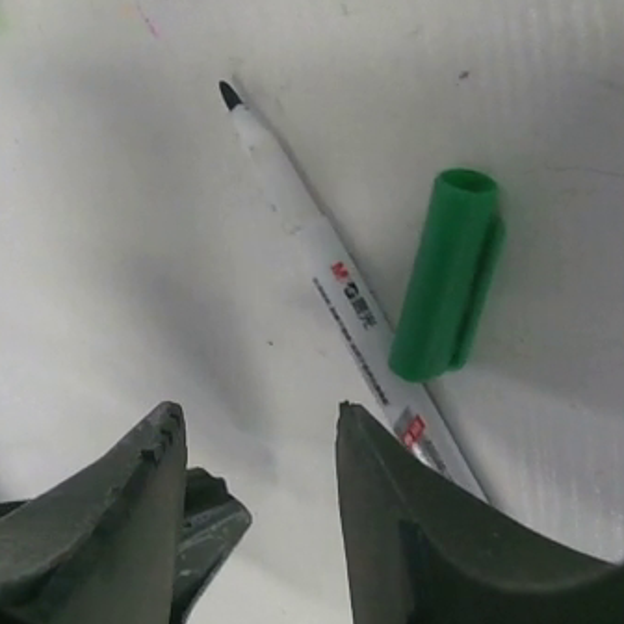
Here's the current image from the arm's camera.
Which image direction, left or right, takes a centred tool toward the dark green pen cap near (x=461, y=242)?
(A) right (B) left

A

Would the dark green pen cap near (x=461, y=242) sit on the right once the photo is rotated through 180 degrees?
(A) yes (B) no

B

